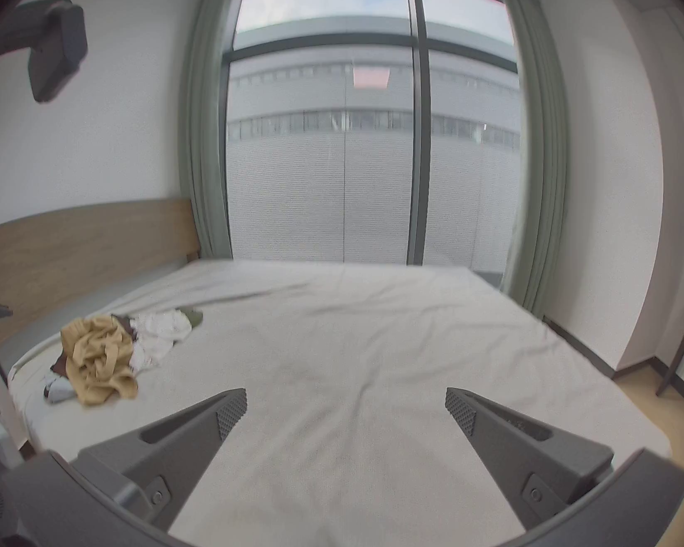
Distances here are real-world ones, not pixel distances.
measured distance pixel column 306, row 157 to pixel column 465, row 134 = 4 ft.
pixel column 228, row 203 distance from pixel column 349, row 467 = 6 ft.
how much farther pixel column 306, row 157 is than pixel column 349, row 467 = 4 ft.
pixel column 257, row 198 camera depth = 5 ft.
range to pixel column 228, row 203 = 5 ft.
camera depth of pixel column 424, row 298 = 3 ft.
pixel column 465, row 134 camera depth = 4 ft.
